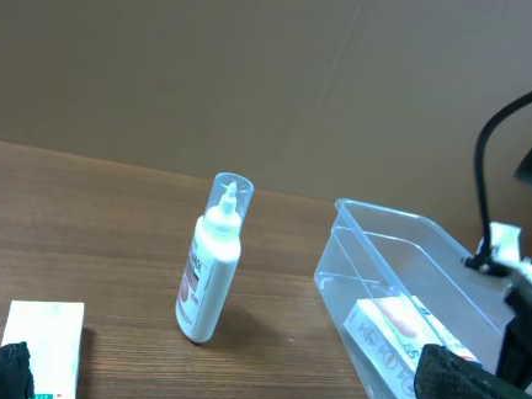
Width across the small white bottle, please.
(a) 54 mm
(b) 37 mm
b
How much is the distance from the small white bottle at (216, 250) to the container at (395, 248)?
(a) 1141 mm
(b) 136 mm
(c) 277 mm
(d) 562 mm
c
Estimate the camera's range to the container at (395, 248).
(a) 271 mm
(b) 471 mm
b
